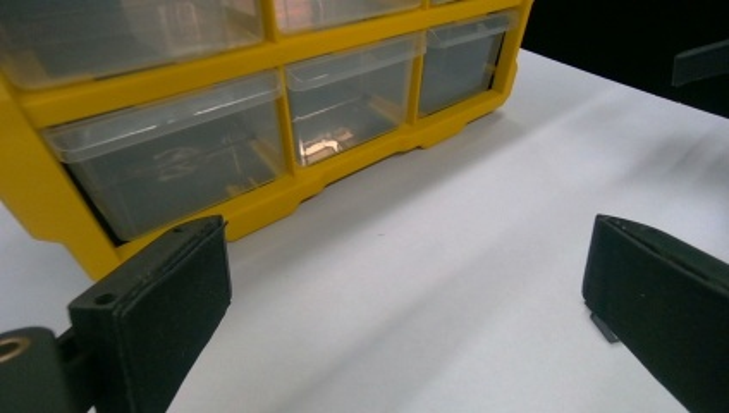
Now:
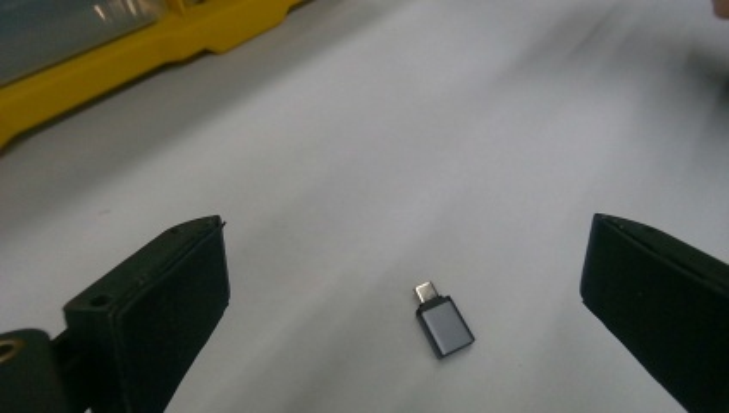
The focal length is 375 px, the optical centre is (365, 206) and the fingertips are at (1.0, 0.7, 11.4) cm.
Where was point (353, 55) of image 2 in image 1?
[513, 157]
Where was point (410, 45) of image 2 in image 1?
[551, 153]
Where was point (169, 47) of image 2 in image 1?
[404, 143]
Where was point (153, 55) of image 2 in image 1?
[395, 148]
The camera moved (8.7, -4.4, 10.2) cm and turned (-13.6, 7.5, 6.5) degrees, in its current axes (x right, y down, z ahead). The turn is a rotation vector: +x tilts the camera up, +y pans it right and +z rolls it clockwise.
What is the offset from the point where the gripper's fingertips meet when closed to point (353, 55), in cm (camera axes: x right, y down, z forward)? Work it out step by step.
Match in image 1: (513, 157)
Lens distortion: small
With the camera's turn undone = (513, 157) rotated by (13.6, -7.5, -6.5) degrees = (455, 51)
Parallax in x = 455 - 353 = 102 px
Pixels from centre = 455 - 365 = 90 px
Depth = (focal length · move right - pixels from centre · move ahead) / parallax = (375 · 8.7 - 90 · 10.2) / 102 = (3262.5 - 918) / 102 = 2344.5 / 102 = 23.0 cm
Right of the camera = (x - centre x) · depth / focal length = (353 - 365) · 23.0 / 375 = -0.7 cm
Down from the camera = (y - centre y) · depth / focal length = (55 - 206) · 23.0 / 375 = -9.3 cm
Offset = (right, down, depth) - fingertips = (-0.7, -9.3, 23.0) - (1.0, 0.7, 11.4) = (-1.7, -10.0, 11.6) cm
Between the fingers? no
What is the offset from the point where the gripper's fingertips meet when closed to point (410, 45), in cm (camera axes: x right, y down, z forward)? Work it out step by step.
Match in image 1: (551, 153)
Lens distortion: small
With the camera's turn undone = (551, 153) rotated by (13.6, -7.5, -6.5) degrees = (491, 44)
Parallax in x = 491 - 410 = 81 px
Pixels from centre = 491 - 365 = 126 px
Depth = (focal length · move right - pixels from centre · move ahead) / parallax = (375 · 8.7 - 126 · 10.2) / 81 = (3262.5 - 1285.2) / 81 = 1977.3 / 81 = 24.4 cm
Right of the camera = (x - centre x) · depth / focal length = (410 - 365) · 24.4 / 375 = 2.9 cm
Down from the camera = (y - centre y) · depth / focal length = (45 - 206) · 24.4 / 375 = -10.5 cm
Offset = (right, down, depth) - fingertips = (2.9, -10.5, 24.4) - (1.0, 0.7, 11.4) = (1.9, -11.2, 13.0) cm
Between the fingers? no
